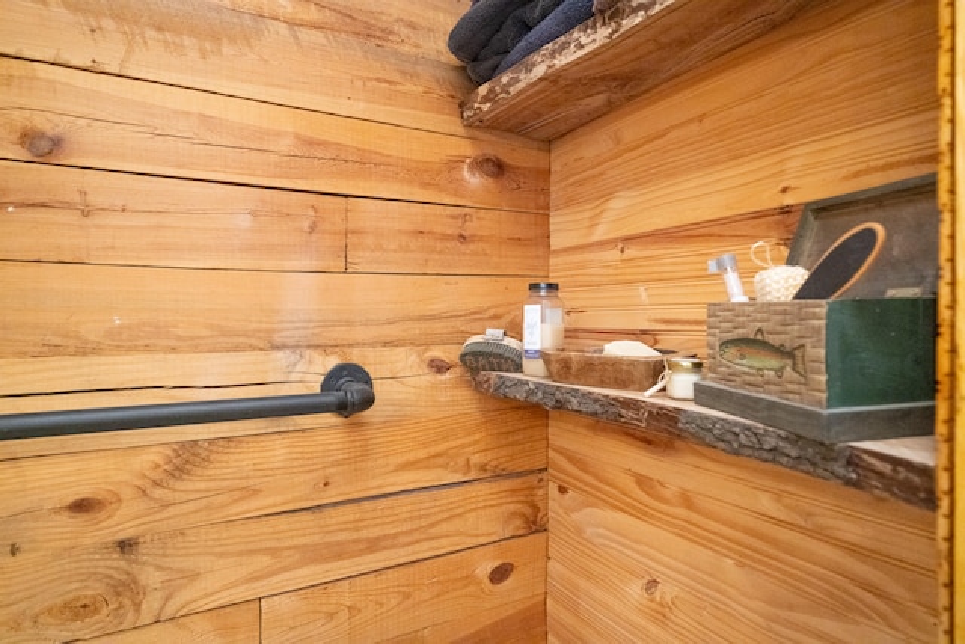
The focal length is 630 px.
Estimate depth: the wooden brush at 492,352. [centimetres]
104.3 centimetres.

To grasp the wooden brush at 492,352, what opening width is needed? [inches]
2.7 inches.

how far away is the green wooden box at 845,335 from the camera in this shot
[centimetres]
56.3 centimetres.

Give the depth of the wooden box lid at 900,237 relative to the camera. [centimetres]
65.0 centimetres.

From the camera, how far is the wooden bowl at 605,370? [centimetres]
86.0 centimetres.

